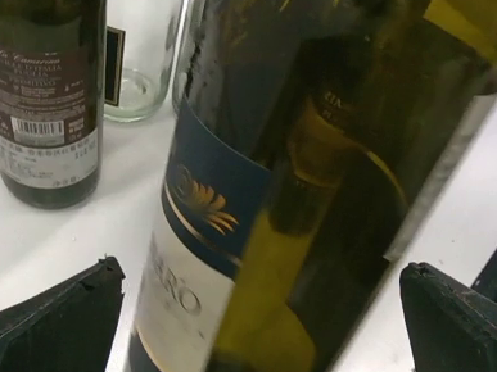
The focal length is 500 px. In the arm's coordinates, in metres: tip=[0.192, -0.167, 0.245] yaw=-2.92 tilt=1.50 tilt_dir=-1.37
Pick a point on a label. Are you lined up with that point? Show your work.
Label: pixel (37, 94)
Going straight down, the gripper lands at: (262, 275)
Gap right in the image ≈ -0.110 m
Gap up in the image ≈ 0.149 m
Image right, in the arm's axes = (cos(yaw), sin(yaw)) = (cos(-2.92), sin(-2.92)) = (-0.976, -0.220)
Image up, in the arm's axes = (-sin(yaw), cos(yaw)) = (0.220, -0.976)
Move = gap right × image right + gap up × image up = -0.110 × (-0.976, -0.220) + 0.149 × (0.220, -0.976) = (0.140, -0.121) m
New position = tip + move = (0.192, -0.167) + (0.140, -0.121) = (0.332, -0.288) m
Length of the move = √(0.140² + (-0.121)²) = 0.185 m
Lined up (within 0.02 m)? 0.185 ≥ 0.02, so no
